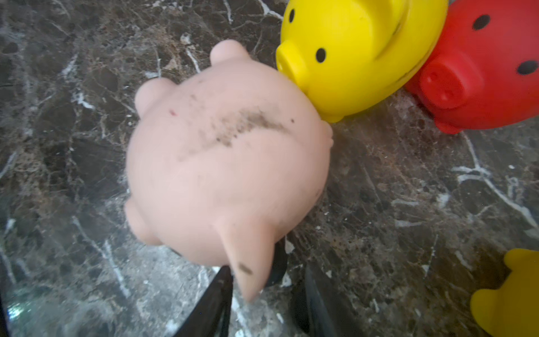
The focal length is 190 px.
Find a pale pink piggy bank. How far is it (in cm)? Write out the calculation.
Pixel: (231, 143)
Edge pixels: (165, 245), (274, 70)
Apparent span = √((274 - 165)² + (245 - 70)²) = 206 px
Actual span ≈ 9.6 cm
Distance = focal length · actual span / apparent span = 190 · 9.6 / 206 = 8.9 cm
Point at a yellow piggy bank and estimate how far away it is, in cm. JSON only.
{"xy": [354, 47], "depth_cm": 10.8}
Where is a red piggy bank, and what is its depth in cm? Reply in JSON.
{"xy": [476, 82], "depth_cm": 12.6}
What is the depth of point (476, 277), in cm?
15.1
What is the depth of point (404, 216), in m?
0.16
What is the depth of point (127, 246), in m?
0.16
